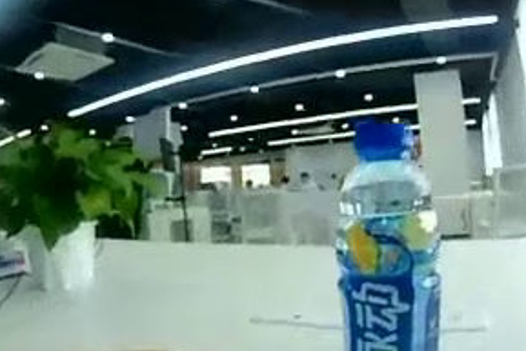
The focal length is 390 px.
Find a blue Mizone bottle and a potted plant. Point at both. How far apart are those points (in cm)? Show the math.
Blue Mizone bottle: at (390, 295), depth ≈ 22.1 cm
Potted plant: at (70, 204), depth ≈ 56.1 cm
Difference in the image plane ≈ 44.4 cm
Depth difference = 56.1 - 22.1 = 34.0 cm
Total distance = sqrt(difference in the image plane^2 + depth difference^2) = sqrt(44.4^2 + 34.0^2) = 55.9 cm
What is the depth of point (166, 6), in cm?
320.2
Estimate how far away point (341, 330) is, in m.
0.431
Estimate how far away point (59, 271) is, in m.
0.596
